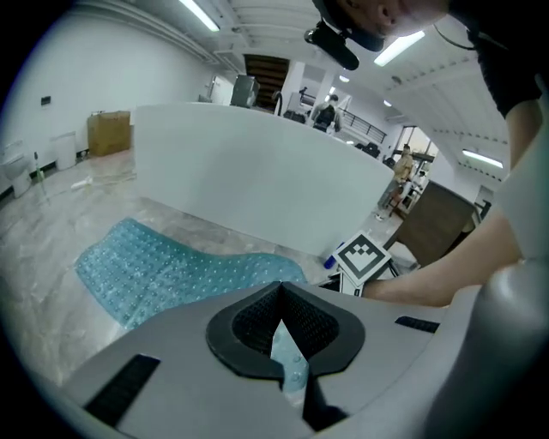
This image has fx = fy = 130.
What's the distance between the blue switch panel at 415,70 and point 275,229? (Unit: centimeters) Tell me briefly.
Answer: I can't tell, because I don't see any blue switch panel.
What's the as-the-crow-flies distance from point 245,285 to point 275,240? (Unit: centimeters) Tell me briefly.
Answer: About 29.4 cm, straight-line.
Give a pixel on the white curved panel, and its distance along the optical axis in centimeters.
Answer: 256,180, 52.9 cm
